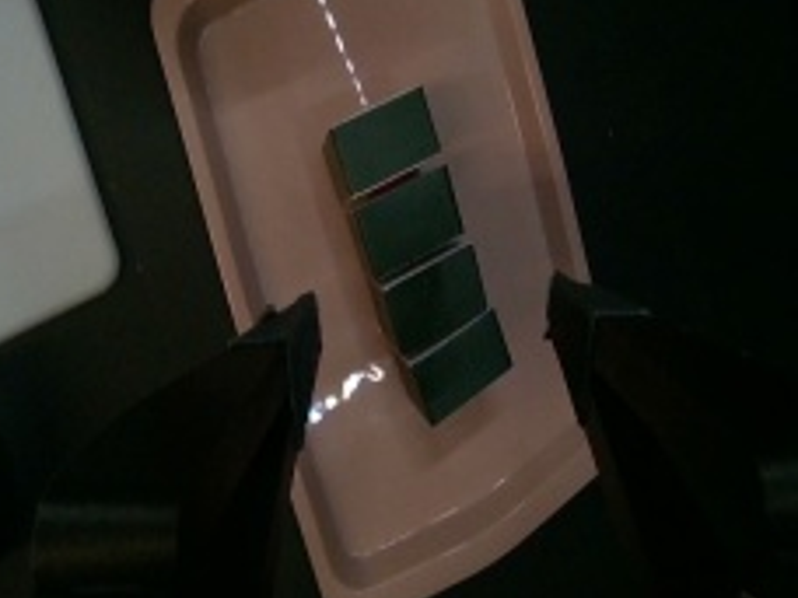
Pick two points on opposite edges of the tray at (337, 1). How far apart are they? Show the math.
True size ≈ 15.6 cm
Edges: (229, 287), (567, 198)
Apparent size = √((567 - 229)² + (287 - 198)²) = 350 px
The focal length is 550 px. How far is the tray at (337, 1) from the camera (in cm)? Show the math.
Distance = focal length · true size / apparent size = 550 · 15.6 / 350 = 24.5 cm
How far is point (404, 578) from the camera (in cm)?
24.1
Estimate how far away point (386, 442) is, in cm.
24.7
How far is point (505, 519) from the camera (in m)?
0.250
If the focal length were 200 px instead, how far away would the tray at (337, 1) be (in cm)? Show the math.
Distance = focal length · true size / apparent size = 200 · 15.6 / 350 = 8.9 cm
